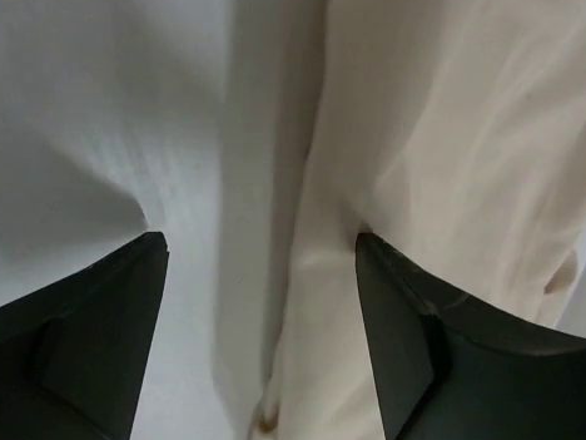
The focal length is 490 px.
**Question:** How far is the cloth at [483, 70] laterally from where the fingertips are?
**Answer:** right 7.4 centimeters

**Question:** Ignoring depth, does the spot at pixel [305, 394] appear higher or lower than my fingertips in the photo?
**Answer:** lower

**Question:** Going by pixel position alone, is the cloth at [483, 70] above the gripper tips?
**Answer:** yes

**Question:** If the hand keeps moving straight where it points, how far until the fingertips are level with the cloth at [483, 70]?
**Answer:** about 5.6 centimeters

